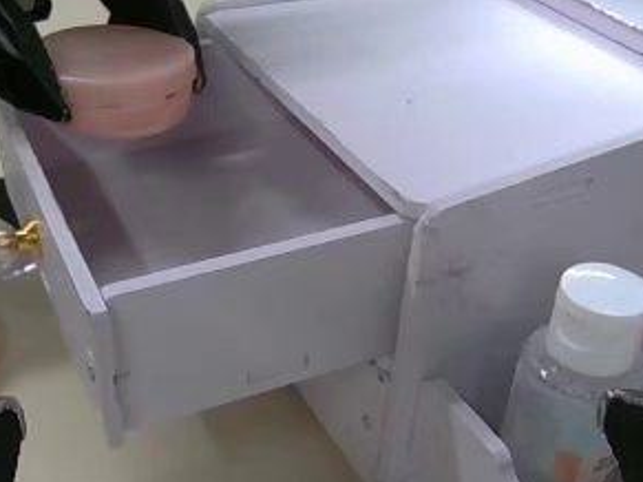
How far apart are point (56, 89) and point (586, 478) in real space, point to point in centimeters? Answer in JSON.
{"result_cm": 18.4}

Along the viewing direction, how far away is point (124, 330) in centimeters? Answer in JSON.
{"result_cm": 20.3}

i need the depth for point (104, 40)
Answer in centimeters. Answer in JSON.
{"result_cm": 28.4}

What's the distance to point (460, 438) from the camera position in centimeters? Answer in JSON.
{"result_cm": 24.2}

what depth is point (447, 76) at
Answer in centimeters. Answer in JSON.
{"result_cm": 29.5}

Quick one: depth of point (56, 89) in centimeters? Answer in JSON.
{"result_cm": 25.4}

